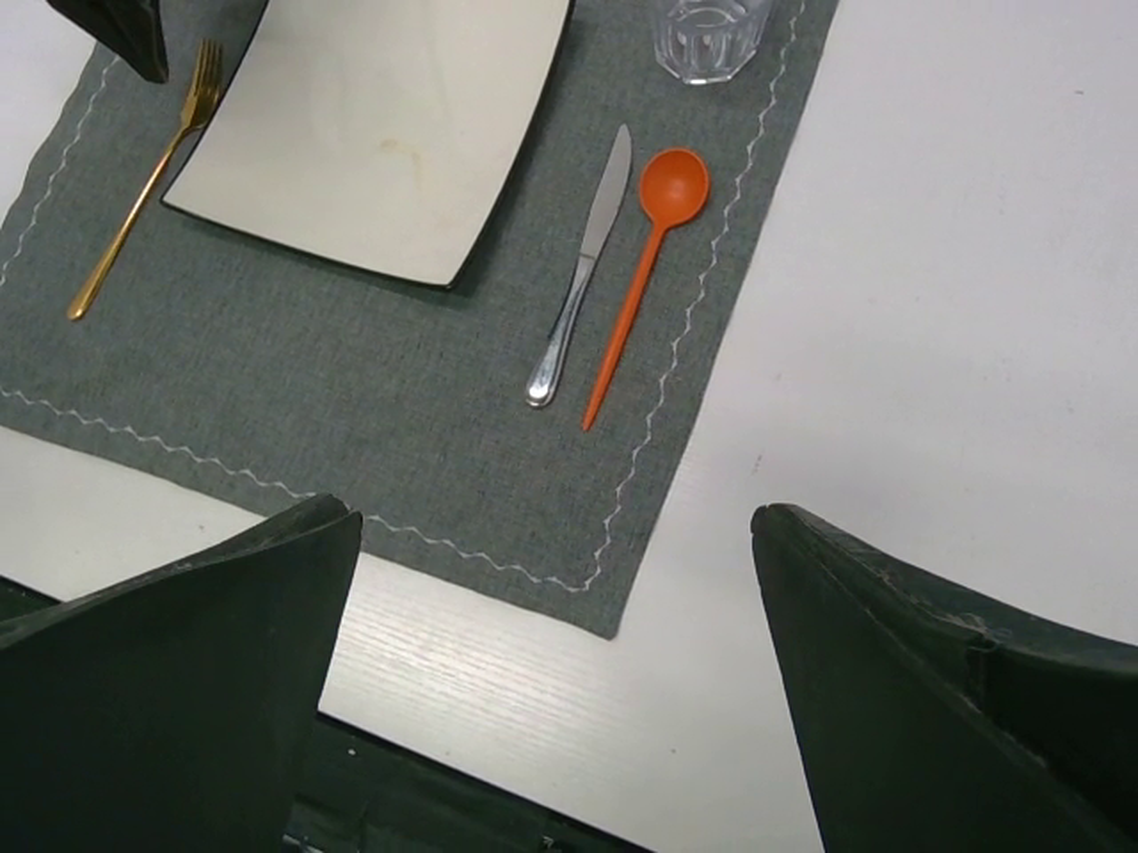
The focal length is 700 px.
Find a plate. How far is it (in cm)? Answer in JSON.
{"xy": [361, 143], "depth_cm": 45.0}
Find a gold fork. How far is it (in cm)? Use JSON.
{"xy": [200, 107], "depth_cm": 47.8}
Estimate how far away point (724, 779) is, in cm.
35.8
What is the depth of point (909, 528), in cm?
37.0
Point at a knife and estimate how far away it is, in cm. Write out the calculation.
Position in the image: (610, 194)
Edge pixels: (534, 407), (630, 136)
Apparent size = √((630 − 534)² + (407 − 136)²) = 288 px
Real size ≈ 18.1 cm
Depth = focal length × real size / apparent size = 700 × 18.1 / 288 = 44.0 cm
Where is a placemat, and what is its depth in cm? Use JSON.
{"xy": [239, 368], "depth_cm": 43.8}
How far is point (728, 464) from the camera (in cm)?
38.8
